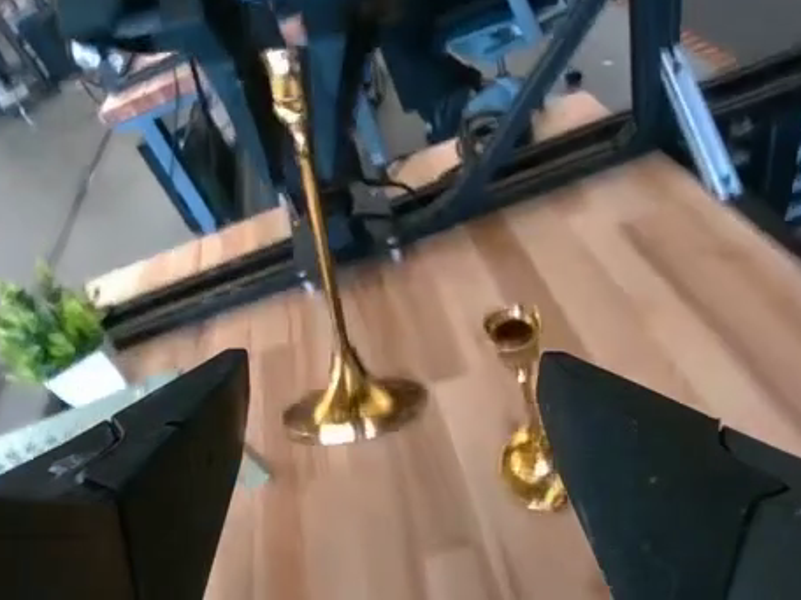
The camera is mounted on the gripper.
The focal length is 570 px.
The shiny gold candle stick holder at (x=512, y=327), left or right of the fingertips, and how much? Reply in plain English. Answer: Roughly 8.3 centimeters right for the shiny gold candle stick holder at (x=512, y=327).
In the direction the gripper is pointing, how far off is the shiny gold candle stick holder at (x=512, y=327)? Answer in a sentence. Answer: I'd say 19.8 centimeters.
